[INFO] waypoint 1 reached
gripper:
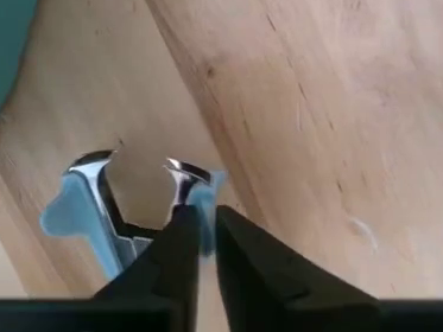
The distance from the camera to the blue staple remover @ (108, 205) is 13 centimetres.
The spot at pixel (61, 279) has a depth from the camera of 14 centimetres.
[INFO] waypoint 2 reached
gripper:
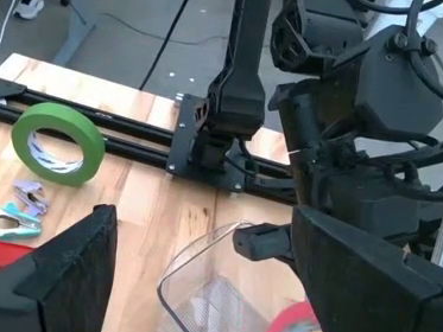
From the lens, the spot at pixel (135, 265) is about 48 centimetres away.
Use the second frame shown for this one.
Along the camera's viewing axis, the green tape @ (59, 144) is 57 centimetres out.
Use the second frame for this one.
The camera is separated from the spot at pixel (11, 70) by 64 centimetres.
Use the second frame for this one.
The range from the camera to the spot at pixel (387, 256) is 8 centimetres.
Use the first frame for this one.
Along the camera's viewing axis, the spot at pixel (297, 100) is 13 centimetres out.
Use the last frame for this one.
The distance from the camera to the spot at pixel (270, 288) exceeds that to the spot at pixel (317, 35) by 19 centimetres.
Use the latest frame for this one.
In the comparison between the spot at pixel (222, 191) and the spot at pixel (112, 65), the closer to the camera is the spot at pixel (222, 191).
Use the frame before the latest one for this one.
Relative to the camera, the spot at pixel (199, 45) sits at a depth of 13 centimetres.
